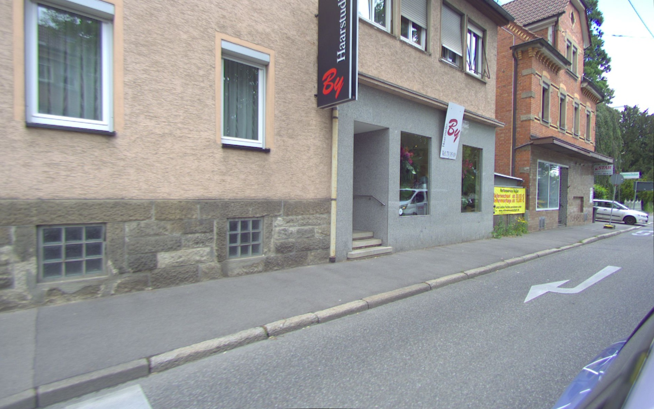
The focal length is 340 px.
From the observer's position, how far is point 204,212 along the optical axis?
17.1 feet

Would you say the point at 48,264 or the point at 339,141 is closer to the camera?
the point at 48,264

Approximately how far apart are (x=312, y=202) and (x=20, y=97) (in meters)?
4.41

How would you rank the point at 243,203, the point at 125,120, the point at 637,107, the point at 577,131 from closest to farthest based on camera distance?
the point at 125,120 → the point at 243,203 → the point at 577,131 → the point at 637,107

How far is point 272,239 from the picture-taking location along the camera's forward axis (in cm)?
605

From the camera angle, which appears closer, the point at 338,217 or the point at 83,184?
the point at 83,184

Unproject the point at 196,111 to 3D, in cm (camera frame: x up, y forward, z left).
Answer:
(131, 519, 194)

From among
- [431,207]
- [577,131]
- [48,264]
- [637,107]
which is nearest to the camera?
[48,264]

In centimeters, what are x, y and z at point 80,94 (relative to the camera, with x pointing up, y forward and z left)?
(144, 477, 341)

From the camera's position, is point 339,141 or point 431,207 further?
point 431,207

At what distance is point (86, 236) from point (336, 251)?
4307 mm

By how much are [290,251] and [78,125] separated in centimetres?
371

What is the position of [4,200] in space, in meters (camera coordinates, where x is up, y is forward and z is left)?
(0.00, 3.78, 3.55)

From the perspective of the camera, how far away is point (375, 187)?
850 centimetres

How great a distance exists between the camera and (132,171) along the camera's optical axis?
466 cm

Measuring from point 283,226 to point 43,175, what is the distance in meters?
3.48

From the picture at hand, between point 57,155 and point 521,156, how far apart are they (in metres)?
15.7

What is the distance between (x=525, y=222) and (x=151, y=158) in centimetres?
1411

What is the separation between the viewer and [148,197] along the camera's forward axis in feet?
15.7

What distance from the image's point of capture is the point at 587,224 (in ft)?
61.8

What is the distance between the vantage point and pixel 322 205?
677 cm

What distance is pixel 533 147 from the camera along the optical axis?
46.7ft

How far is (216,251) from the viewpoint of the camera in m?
5.39
